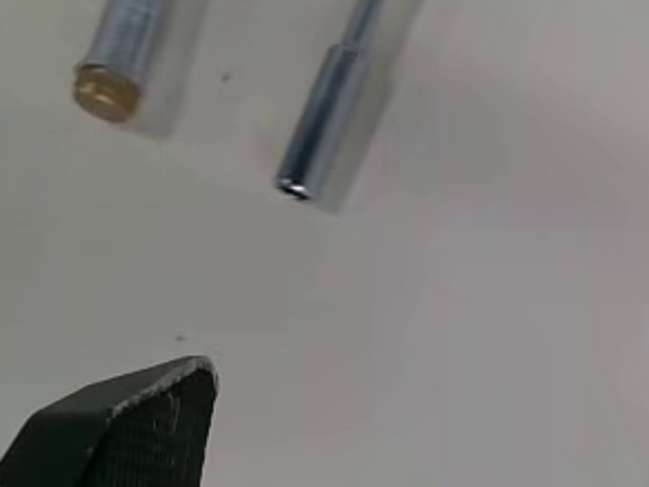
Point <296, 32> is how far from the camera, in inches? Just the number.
7.7
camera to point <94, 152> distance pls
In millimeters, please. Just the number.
191
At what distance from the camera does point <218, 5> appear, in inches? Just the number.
7.9
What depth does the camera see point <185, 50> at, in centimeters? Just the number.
19.7
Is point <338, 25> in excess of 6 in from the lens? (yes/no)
yes
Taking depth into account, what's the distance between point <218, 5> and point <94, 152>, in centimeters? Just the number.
4.2
